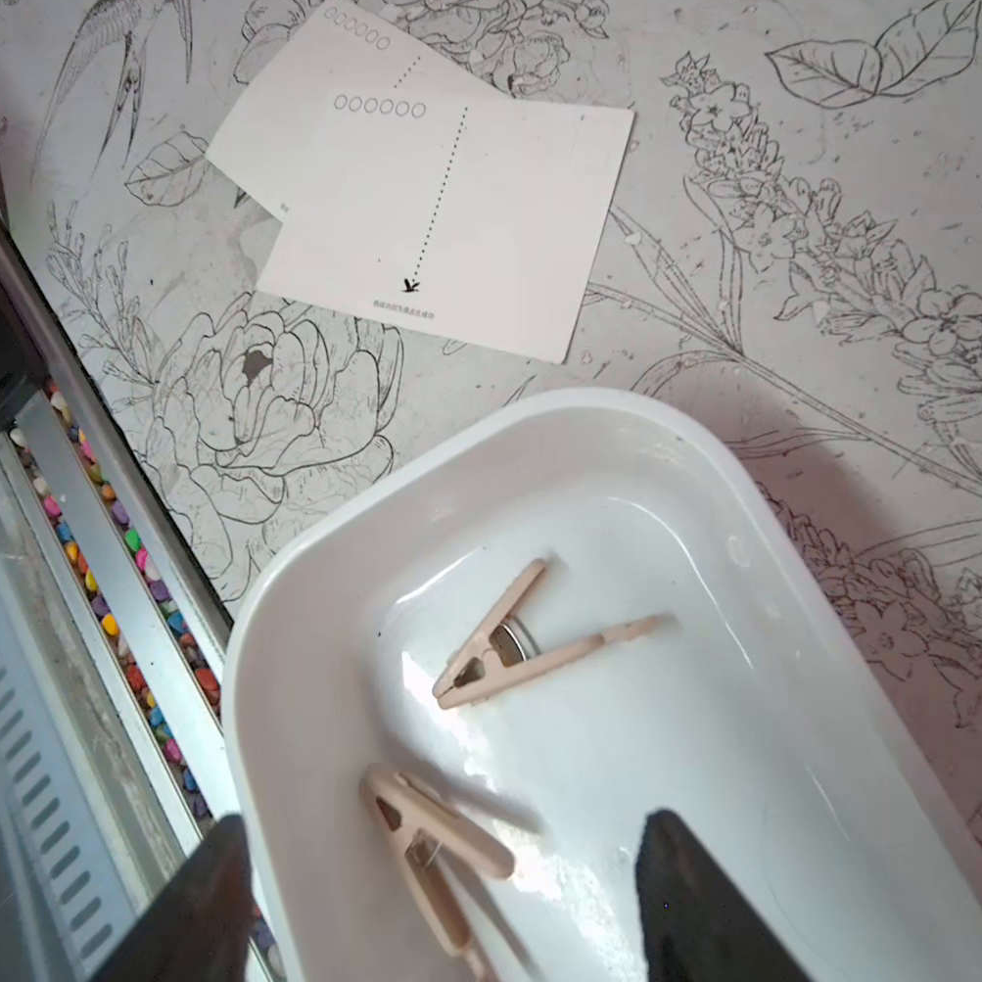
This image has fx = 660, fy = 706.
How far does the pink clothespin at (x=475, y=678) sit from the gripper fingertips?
15 cm away.
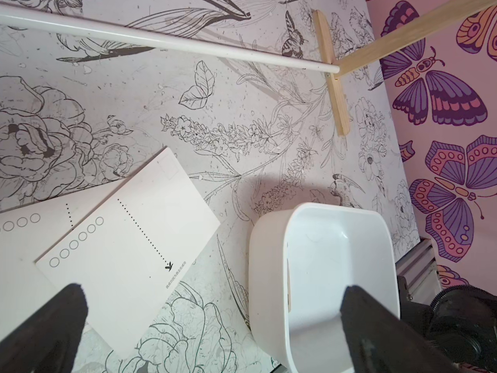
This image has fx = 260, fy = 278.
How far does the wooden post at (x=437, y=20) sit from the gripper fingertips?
45 cm away.
